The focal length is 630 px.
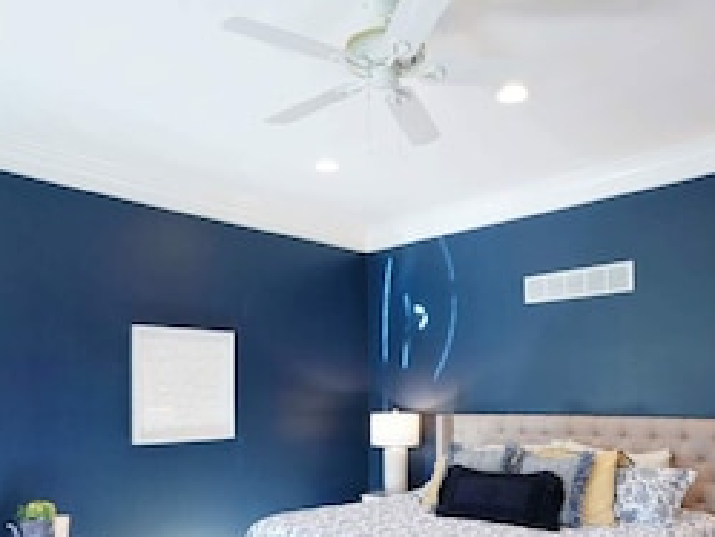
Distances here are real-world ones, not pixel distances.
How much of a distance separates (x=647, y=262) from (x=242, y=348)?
2.90 m

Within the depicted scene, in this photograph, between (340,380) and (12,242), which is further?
(340,380)

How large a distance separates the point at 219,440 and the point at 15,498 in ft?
4.53

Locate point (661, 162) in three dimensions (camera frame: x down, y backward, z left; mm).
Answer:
(-598, -4072, -1896)

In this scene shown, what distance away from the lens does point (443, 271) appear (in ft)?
17.1

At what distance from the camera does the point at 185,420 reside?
430 cm

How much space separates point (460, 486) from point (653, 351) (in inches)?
62.7

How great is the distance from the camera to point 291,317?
515cm

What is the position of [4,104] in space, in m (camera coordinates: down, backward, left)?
(-0.78, -3.43, 1.80)

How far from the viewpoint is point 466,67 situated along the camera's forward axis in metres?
2.97

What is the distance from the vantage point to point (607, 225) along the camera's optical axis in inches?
171

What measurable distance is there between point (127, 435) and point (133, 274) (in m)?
1.07

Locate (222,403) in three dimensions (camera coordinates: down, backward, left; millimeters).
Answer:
(1041, -4535, 989)

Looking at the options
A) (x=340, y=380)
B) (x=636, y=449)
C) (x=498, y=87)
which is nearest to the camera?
(x=498, y=87)

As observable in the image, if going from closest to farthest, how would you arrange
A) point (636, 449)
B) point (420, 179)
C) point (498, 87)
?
point (498, 87)
point (636, 449)
point (420, 179)

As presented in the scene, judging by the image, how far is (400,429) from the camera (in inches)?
191

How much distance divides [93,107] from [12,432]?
74.2 inches

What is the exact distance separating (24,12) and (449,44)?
66.5 inches

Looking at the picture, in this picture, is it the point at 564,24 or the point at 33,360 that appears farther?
the point at 33,360

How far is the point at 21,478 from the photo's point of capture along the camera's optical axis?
11.7ft

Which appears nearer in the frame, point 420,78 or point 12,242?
point 420,78

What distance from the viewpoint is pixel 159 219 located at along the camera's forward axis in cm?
446

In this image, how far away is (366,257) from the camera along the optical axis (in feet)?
19.2
